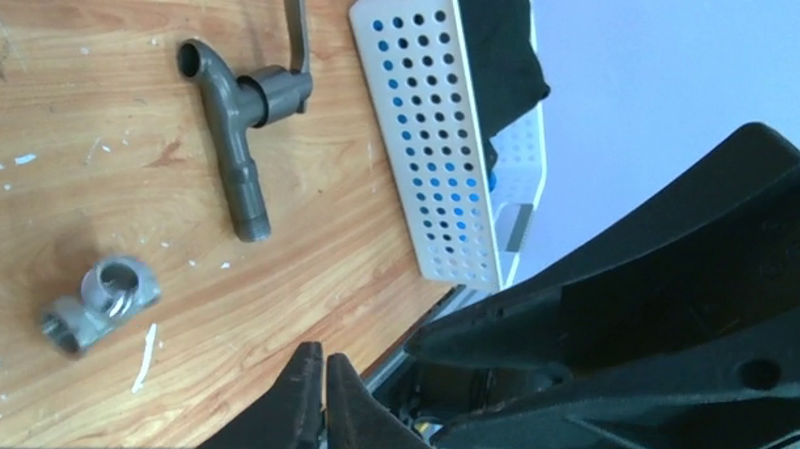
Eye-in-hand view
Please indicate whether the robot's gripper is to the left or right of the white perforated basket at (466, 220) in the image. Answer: left
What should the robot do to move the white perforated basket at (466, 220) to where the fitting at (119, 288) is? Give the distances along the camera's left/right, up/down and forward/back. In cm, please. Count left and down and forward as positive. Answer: 20.3, 5.8, -26.1
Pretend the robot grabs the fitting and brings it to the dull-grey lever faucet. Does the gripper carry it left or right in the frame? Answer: right
